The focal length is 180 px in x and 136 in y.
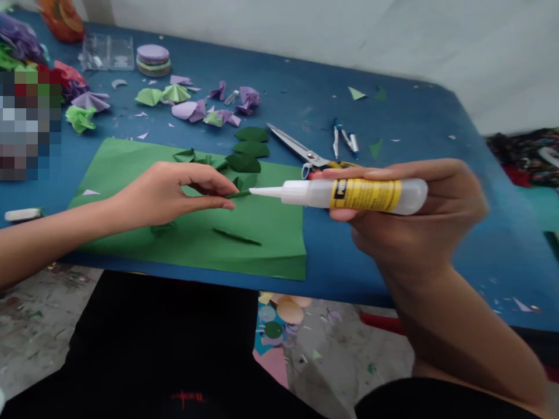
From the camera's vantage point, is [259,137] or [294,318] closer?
[259,137]

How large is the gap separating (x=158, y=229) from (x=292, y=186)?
15.8 cm

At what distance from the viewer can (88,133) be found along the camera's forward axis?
0.180 meters

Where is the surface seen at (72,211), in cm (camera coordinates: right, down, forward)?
(-16.6, 0.3, 10.2)

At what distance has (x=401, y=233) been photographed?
164 millimetres

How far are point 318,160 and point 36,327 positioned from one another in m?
1.361

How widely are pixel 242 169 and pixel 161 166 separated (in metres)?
0.154

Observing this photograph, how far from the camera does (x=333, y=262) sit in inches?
10.61

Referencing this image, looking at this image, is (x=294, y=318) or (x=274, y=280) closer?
(x=274, y=280)

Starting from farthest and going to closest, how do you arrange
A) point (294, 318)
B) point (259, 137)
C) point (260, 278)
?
point (294, 318)
point (259, 137)
point (260, 278)

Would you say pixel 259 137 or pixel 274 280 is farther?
pixel 259 137

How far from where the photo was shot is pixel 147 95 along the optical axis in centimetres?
22.9

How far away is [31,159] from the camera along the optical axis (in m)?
0.135

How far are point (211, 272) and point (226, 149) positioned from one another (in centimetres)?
22.8

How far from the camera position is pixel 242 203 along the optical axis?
0.252 meters

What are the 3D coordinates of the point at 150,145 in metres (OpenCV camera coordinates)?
(-0.175, -0.125, 0.219)

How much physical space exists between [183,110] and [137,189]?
23.3 centimetres

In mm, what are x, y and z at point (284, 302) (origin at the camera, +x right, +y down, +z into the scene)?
(15, 567, 942)

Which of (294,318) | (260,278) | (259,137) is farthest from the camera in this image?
(294,318)

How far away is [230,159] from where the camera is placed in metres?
0.254

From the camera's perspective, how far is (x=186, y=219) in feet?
0.688

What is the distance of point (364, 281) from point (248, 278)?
0.136 meters

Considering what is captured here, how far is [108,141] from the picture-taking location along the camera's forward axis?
0.191 metres
